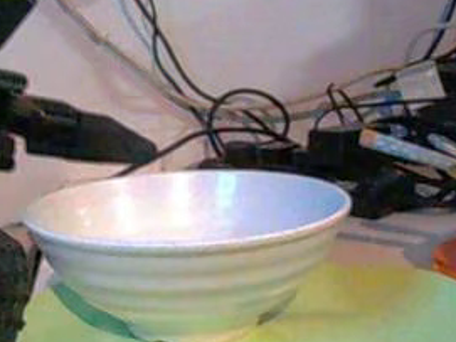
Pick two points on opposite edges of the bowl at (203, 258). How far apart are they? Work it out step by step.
True size ≈ 12.7 cm
Edges: (46, 258), (323, 258)
Apparent size = 323 - 46 = 277 px
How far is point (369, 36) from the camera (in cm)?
86.0
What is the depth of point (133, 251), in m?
0.270
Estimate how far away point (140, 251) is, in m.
0.269
